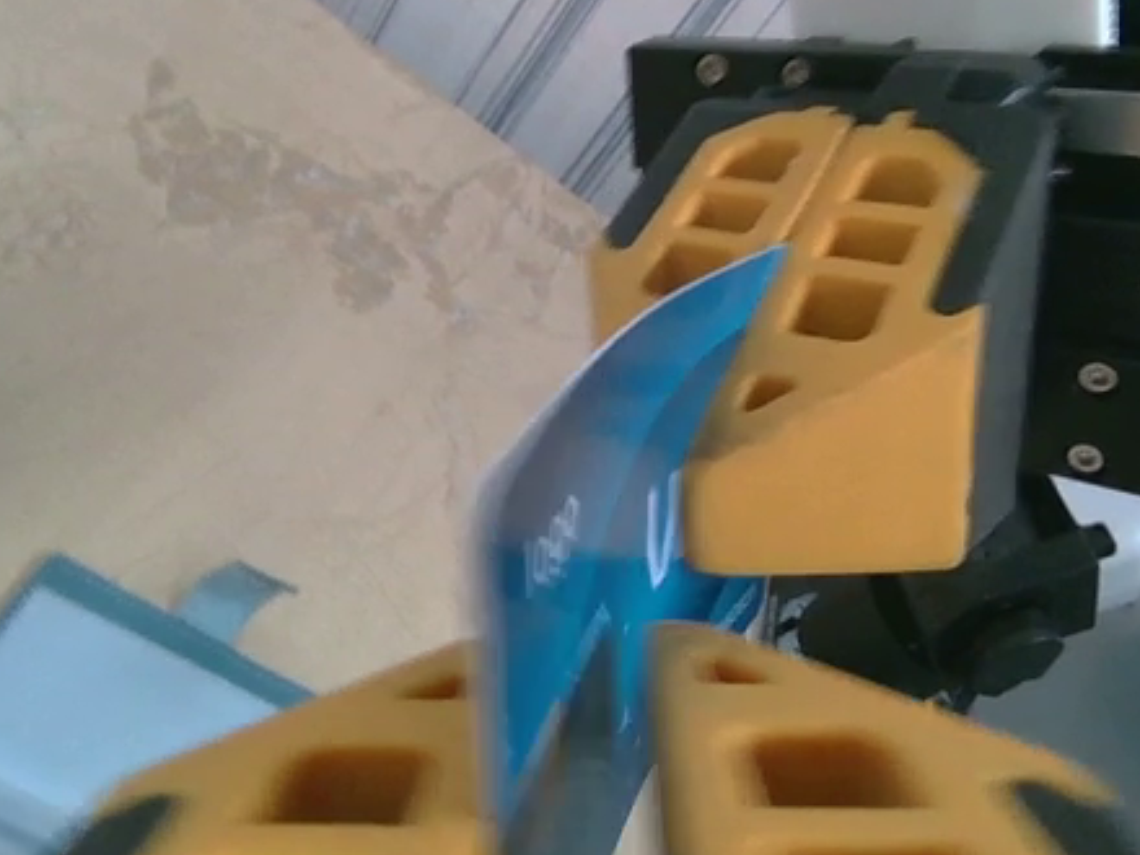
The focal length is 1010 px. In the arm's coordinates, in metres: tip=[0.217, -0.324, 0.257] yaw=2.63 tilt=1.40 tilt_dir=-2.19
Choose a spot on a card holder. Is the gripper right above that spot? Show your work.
Card holder: pixel (11, 724)
Going straight down, the gripper lands: below the image
Error right in the image: about -0.038 m
Error up in the image: about 0.093 m
Image right, in the arm's axes = (cos(yaw), sin(yaw)) = (cos(2.63), sin(2.63)) = (-0.872, 0.490)
Image up, in the arm's axes = (-sin(yaw), cos(yaw)) = (-0.490, -0.872)
Move = error right * image right + error up * image up = -0.038 * (-0.872, 0.490) + 0.093 * (-0.490, -0.872) = (-0.012, -0.100) m
Target = tip + move = (0.217, -0.324) + (-0.012, -0.100) = (0.205, -0.424) m
Distance to move = sqrt((-0.012)^2 + (-0.100)^2) = 0.101 m
Lined up (within 0.02 m)? 0.101 >= 0.02, so no
